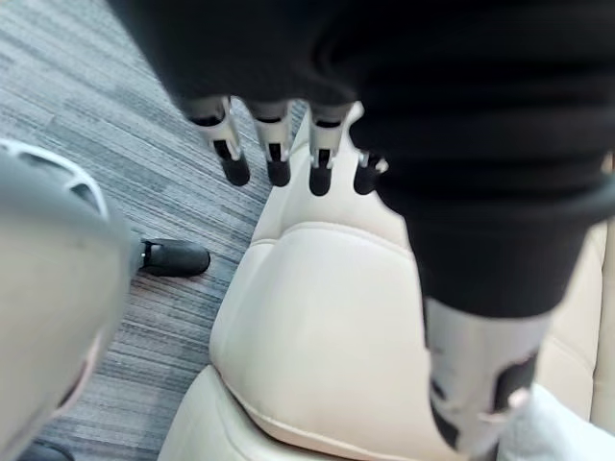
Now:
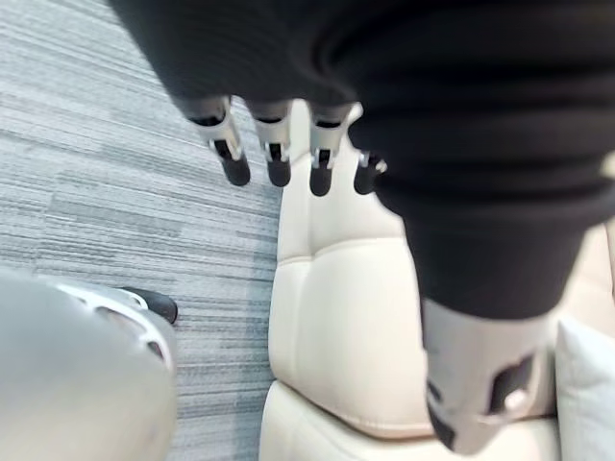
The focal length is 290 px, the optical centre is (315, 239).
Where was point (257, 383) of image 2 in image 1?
[194, 364]
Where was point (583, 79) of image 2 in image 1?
on the gripper
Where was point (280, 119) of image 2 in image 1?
on the gripper
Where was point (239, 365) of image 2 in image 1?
[182, 339]
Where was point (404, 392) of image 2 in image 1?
[310, 391]
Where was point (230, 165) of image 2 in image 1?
on the gripper
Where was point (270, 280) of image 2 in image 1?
[240, 264]
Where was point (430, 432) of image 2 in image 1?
[331, 450]
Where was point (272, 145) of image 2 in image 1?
on the gripper
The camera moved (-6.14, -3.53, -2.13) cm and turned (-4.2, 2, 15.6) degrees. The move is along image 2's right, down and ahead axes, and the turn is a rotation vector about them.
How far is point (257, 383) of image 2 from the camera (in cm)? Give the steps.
In image 1: (194, 364)
Lens distortion: small
Corrected for the turn = (194, 364) rotated by (4.2, -2, -15.6) degrees = (221, 370)
Shift in x = 221 - 257 = -36 px
Pixels from centre = 221 - 315 = -94 px
Depth = (focal length * move right - pixels from centre * move ahead) / shift = (290 * (-6.14) - (-94) * (-2.13)) / (-36) = (-1780.6 - 200.22) / (-36) = -1980.82 / (-36) = 55.0 cm
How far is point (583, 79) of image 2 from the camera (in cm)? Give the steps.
In image 1: it moves with the camera, so can't triangulate
Depth by eye ~ 3.9 cm
